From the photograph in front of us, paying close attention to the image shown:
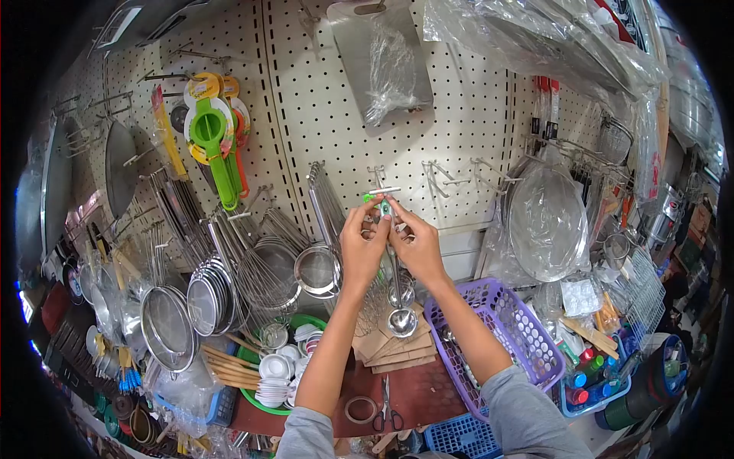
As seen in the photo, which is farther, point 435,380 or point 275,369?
point 435,380

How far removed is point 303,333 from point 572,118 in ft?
3.400

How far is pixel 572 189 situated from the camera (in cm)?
46.5

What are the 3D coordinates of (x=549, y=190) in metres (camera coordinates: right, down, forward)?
(0.457, -0.109, 0.494)

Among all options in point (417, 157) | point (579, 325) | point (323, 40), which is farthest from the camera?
point (579, 325)

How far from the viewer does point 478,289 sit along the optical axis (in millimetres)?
778

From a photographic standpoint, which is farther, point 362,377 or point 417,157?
point 362,377

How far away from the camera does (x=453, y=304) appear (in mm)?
345

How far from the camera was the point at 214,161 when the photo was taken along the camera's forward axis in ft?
0.990

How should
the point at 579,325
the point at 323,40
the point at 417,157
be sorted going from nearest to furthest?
1. the point at 323,40
2. the point at 417,157
3. the point at 579,325

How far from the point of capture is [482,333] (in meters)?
0.330

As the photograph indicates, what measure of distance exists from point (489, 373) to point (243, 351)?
2.225ft

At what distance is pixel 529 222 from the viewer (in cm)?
52.3

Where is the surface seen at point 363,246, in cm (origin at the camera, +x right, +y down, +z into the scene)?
(-1.9, 2.2, 34.5)

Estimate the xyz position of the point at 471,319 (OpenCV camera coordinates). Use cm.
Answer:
(15.2, 14.2, 33.8)

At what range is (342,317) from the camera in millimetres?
319

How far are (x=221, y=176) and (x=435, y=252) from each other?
37.0 centimetres

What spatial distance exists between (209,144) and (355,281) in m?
0.321

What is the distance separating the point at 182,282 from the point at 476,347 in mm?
827

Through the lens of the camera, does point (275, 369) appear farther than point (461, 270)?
No

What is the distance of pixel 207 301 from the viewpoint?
399mm

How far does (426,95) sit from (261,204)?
422mm

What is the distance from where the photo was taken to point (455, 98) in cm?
41.6
